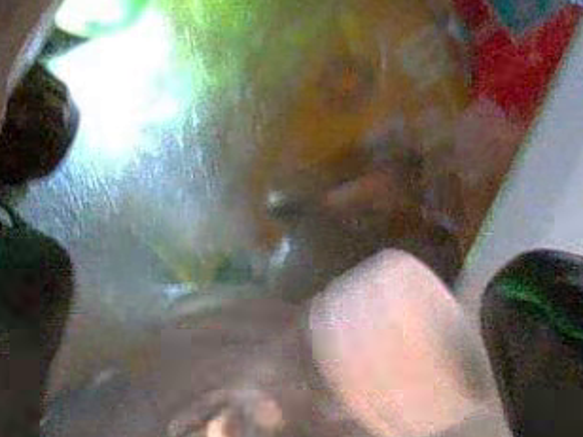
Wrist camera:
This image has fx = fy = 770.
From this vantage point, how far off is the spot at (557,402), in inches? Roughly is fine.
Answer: 3in, roughly.
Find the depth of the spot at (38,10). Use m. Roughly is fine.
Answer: It's roughly 0.28m from the lens.
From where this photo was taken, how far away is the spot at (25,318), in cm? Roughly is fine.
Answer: Maybe 8cm.
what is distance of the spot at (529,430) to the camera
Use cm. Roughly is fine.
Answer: The depth is 9cm.
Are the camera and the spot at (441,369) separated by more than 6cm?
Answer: yep
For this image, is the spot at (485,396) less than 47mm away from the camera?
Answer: nope
